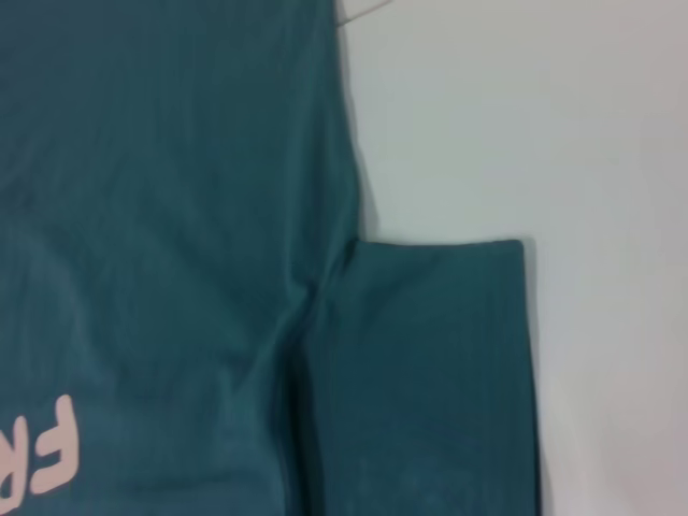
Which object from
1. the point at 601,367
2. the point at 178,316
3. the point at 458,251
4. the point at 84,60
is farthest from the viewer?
the point at 84,60

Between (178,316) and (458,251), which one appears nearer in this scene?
(458,251)

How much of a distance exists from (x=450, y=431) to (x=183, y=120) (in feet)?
0.821

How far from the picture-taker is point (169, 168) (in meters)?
0.388

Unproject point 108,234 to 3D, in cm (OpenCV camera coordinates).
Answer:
(-14.5, -1.5, 39.3)

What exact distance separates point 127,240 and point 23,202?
112mm

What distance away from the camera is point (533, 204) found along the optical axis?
0.276 meters

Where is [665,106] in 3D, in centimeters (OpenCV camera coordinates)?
(12.7, -6.2, 26.5)

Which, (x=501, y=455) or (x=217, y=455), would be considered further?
(x=217, y=455)

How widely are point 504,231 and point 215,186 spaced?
0.169 metres

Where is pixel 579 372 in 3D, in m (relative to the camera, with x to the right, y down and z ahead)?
(0.086, 0.042, 0.245)

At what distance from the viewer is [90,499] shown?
0.329m

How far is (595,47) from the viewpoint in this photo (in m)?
0.289

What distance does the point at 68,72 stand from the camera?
47.2 cm

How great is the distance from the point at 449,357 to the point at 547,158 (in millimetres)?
95

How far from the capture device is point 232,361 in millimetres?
317

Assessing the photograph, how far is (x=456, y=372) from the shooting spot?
0.872 feet

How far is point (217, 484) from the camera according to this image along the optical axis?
298mm

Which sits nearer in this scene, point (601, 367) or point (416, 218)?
point (601, 367)

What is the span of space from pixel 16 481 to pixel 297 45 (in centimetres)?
28.7

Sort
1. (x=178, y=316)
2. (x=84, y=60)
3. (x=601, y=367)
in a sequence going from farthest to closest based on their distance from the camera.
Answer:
(x=84, y=60), (x=178, y=316), (x=601, y=367)

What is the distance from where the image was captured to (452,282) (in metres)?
0.281
